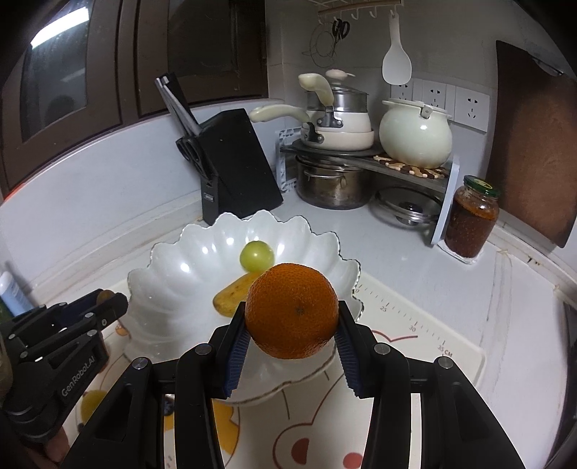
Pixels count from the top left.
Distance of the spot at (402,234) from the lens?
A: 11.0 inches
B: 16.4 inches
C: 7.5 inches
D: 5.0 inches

B

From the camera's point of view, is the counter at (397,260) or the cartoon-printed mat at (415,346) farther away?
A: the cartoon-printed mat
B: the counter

B

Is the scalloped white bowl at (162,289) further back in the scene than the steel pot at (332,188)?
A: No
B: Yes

A

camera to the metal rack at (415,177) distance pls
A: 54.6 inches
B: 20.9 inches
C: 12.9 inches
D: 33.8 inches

C

